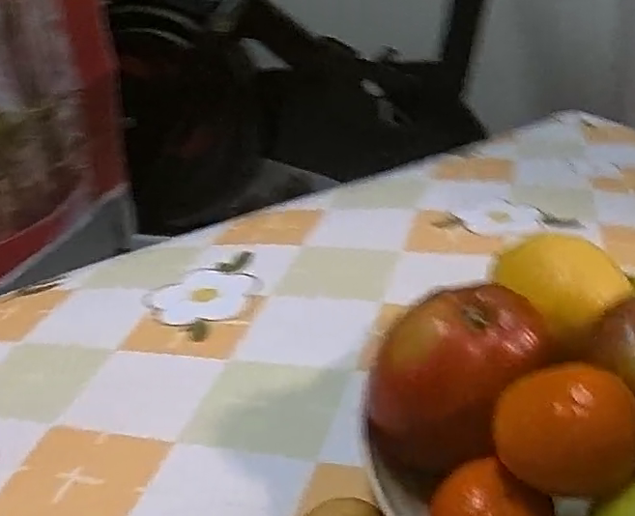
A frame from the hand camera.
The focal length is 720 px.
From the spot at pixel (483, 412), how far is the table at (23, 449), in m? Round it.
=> 0.17 metres.
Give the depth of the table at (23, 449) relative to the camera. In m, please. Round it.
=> 0.26 metres.
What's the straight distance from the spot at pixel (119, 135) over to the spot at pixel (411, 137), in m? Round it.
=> 0.51 metres.
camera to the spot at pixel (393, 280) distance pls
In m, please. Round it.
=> 0.36 metres.
